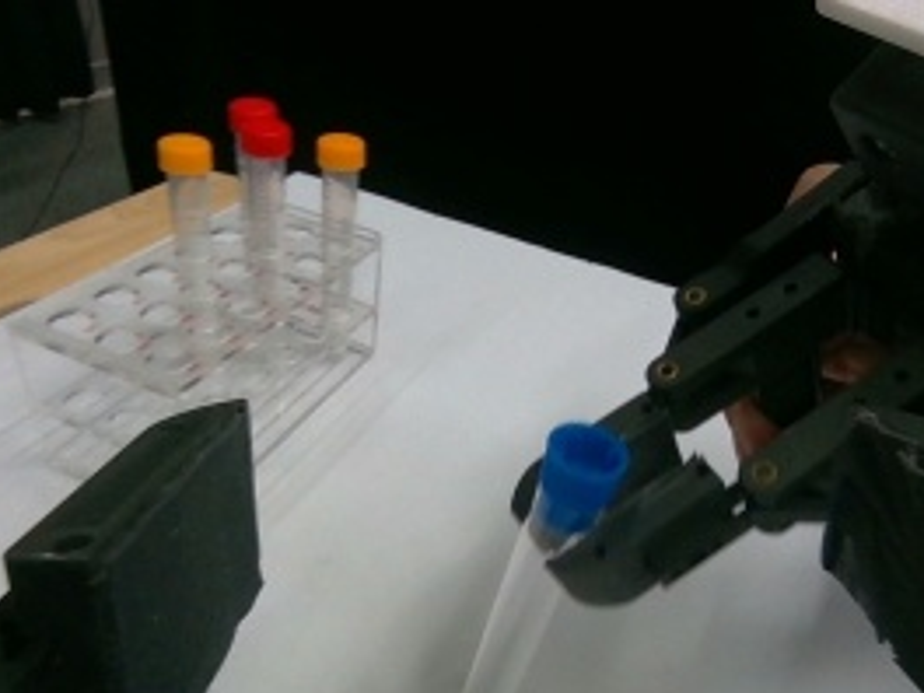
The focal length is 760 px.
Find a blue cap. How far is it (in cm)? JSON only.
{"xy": [582, 470], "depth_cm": 14.8}
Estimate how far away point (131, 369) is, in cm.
27.6
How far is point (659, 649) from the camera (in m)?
0.29
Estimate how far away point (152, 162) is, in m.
1.44
